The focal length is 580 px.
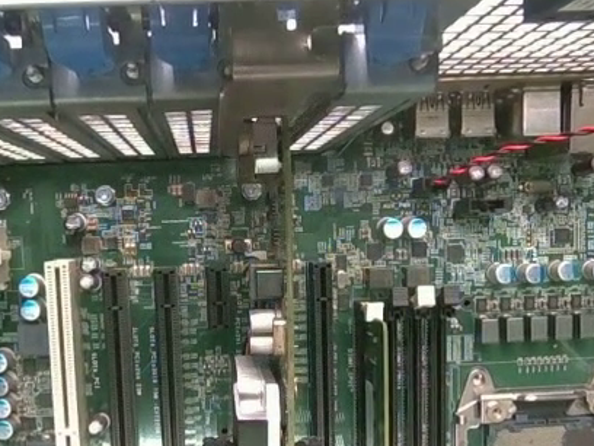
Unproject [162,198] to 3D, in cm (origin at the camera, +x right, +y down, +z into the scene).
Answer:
(-5.5, -1.0, 23.1)

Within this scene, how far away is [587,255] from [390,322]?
0.090 meters

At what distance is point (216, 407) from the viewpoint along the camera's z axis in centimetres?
23.2

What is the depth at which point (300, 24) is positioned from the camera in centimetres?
12.6

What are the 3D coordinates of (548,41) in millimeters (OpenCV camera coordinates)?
(70, -50, 173)

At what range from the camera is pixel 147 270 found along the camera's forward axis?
229 millimetres

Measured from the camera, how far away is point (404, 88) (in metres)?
0.131

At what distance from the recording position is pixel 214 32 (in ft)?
0.394

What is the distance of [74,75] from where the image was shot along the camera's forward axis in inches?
4.72

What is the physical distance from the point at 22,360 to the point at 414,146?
0.183 metres

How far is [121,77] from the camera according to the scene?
0.400ft

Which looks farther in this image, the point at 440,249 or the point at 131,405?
the point at 440,249

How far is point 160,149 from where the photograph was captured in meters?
0.202

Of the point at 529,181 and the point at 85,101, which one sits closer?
the point at 85,101

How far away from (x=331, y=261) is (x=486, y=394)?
8.8cm

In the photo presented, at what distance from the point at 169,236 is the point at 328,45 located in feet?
0.414
